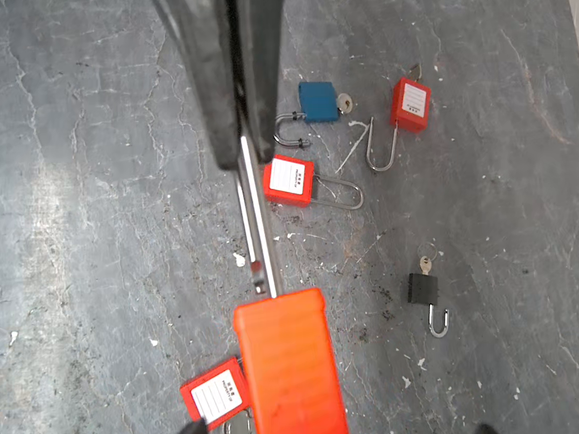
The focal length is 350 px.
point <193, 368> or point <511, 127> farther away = Point <511, 127>
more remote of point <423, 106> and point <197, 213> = Point <423, 106>
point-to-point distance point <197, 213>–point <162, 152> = 5.8 centimetres
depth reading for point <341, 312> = 32.8 centimetres
